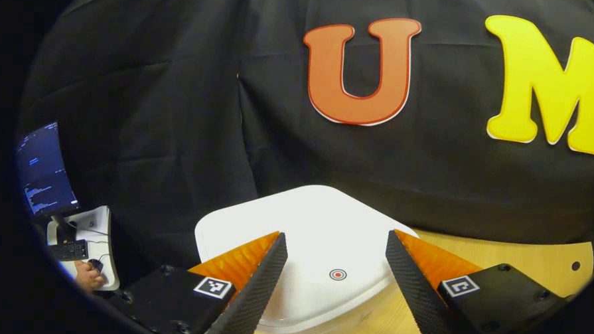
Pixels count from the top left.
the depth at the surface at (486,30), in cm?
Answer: 19.5 centimeters.
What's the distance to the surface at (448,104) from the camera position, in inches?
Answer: 12.3 inches.
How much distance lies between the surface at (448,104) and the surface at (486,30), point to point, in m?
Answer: 0.211 meters.
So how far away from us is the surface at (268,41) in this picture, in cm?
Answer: 54.0 centimeters.
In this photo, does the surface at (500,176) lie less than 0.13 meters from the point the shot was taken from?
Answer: No.
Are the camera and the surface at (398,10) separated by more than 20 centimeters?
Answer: Yes.
